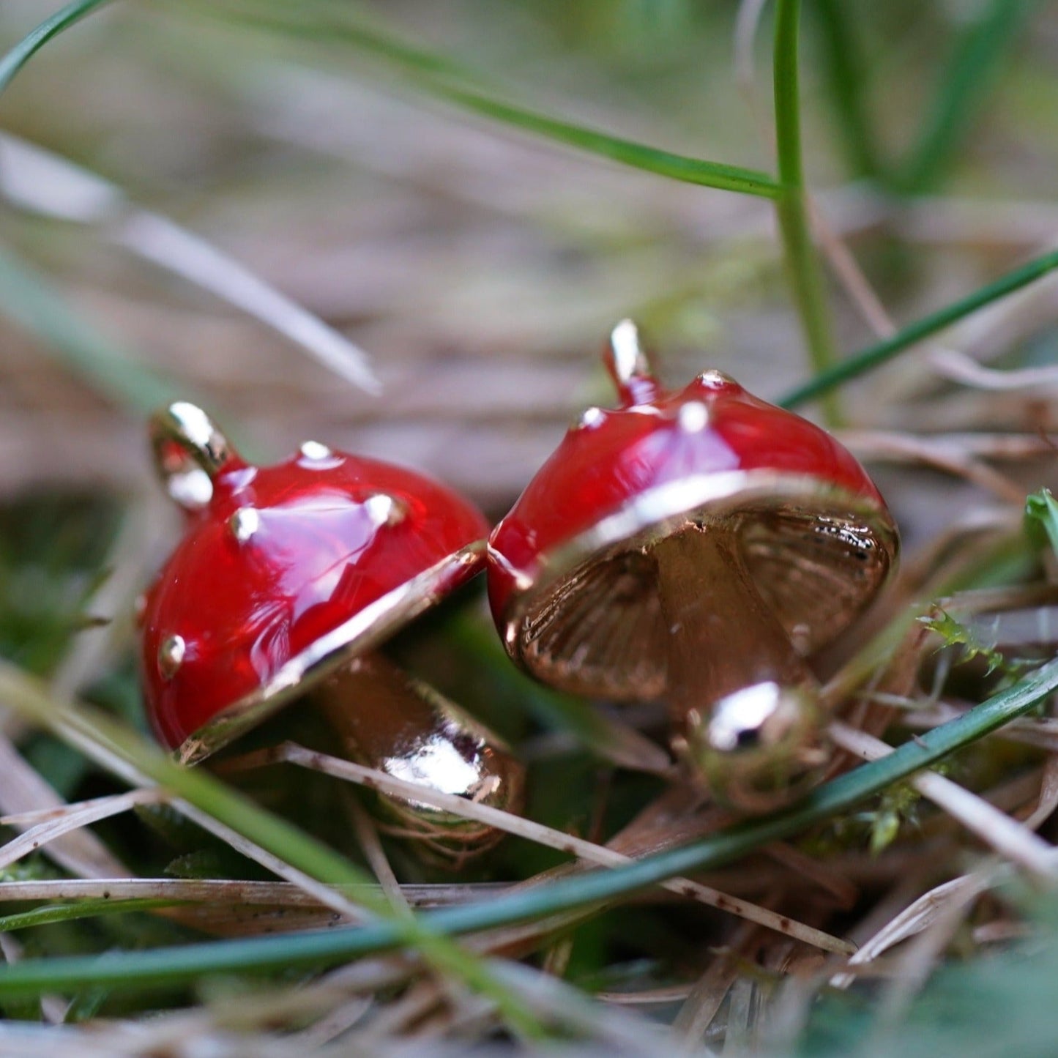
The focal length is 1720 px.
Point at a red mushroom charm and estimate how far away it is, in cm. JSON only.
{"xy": [692, 566], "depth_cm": 5.5}
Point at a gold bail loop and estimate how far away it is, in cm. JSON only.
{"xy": [187, 453], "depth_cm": 5.8}
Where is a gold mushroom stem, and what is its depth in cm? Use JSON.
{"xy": [420, 753], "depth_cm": 5.6}
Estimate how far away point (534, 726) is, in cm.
6.6
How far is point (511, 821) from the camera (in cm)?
5.4
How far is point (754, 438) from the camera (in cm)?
4.9
